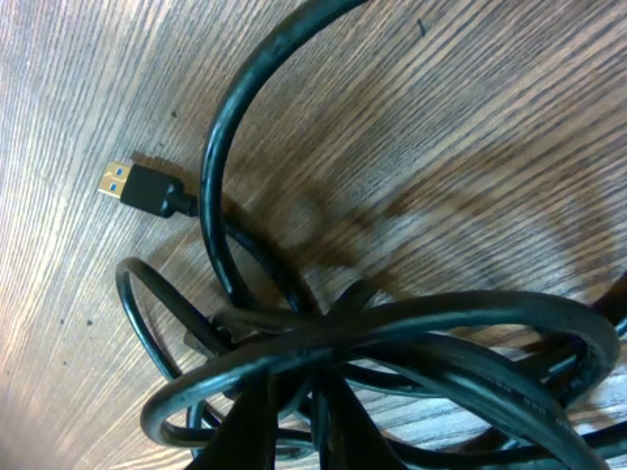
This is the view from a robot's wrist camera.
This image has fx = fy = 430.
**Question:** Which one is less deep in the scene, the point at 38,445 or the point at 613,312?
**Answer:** point at 613,312

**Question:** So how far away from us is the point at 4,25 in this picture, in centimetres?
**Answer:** 16.1

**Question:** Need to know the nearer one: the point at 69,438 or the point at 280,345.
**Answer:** point at 280,345

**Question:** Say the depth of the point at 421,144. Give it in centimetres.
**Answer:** 10.1

